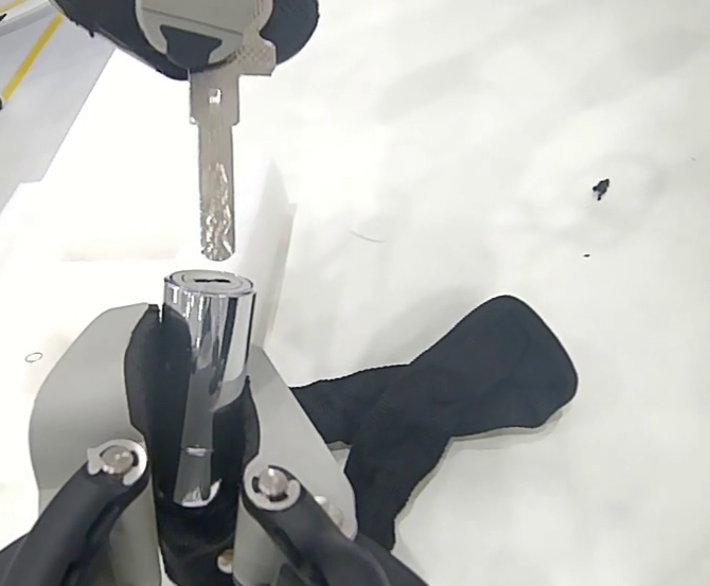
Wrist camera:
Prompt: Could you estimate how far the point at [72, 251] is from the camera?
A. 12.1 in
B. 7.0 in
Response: A

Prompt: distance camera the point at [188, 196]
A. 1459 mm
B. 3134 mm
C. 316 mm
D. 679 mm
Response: C

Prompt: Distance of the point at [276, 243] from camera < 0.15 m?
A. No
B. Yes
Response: A

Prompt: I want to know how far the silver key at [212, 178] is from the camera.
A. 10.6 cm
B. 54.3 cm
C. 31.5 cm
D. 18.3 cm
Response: A

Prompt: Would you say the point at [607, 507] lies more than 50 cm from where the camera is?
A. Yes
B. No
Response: B

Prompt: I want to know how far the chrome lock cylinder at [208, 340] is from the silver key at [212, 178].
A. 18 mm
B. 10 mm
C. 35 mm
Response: C

